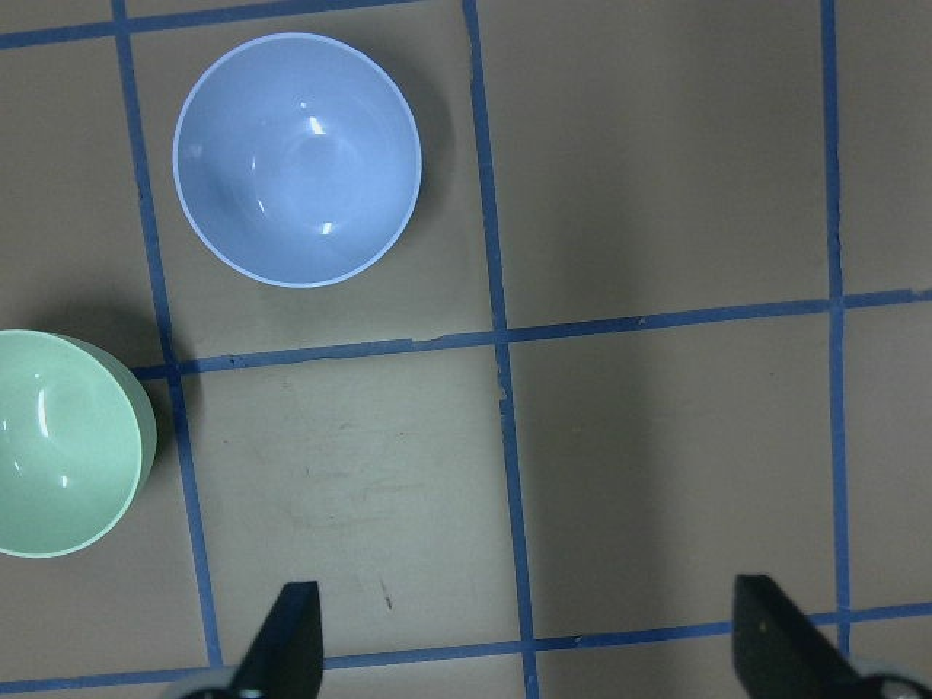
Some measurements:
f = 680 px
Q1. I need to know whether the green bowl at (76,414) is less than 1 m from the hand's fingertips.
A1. Yes.

